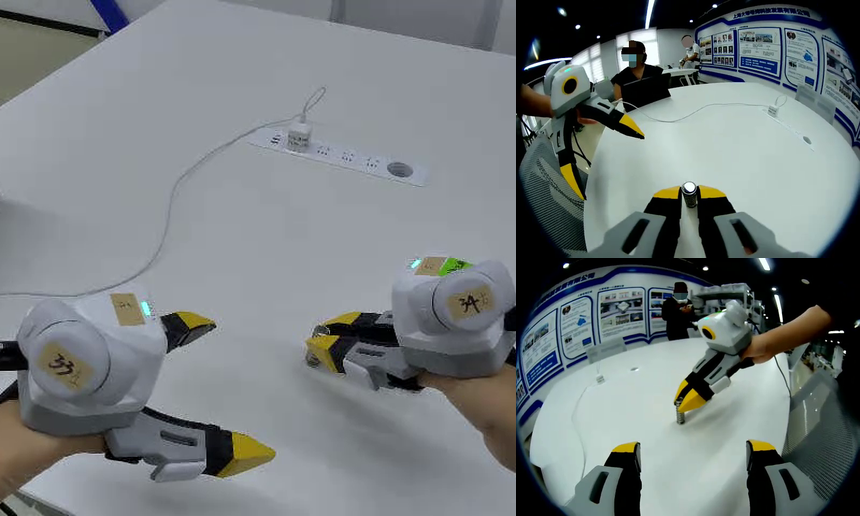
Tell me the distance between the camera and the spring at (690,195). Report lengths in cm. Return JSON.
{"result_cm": 10.4}
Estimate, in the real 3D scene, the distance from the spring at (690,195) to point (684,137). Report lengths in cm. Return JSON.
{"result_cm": 17.2}
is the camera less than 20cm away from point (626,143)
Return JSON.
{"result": false}
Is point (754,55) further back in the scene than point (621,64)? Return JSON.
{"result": false}
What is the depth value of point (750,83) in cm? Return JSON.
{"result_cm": 84.1}
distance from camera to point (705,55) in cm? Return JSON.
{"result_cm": 340.0}
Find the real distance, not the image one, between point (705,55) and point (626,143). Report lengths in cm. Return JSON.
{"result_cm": 430.5}
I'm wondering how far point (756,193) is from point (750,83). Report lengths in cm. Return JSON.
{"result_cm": 99.2}
